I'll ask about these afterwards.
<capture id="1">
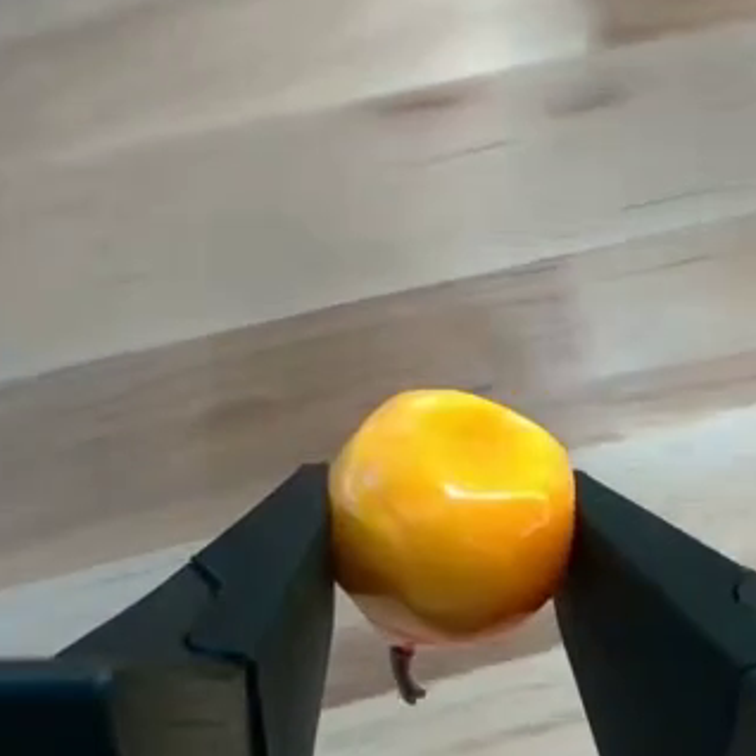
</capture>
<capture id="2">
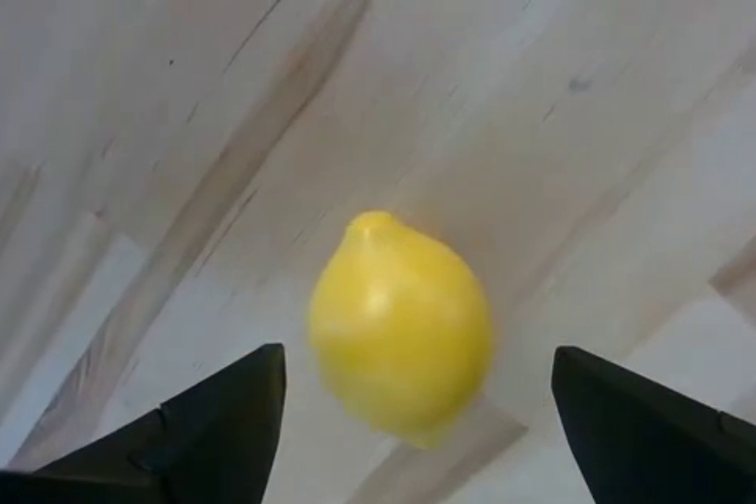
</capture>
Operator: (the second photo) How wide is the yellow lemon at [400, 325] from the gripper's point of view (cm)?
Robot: 4.3
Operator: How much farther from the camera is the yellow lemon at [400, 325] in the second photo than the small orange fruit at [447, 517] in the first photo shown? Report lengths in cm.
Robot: 2.3
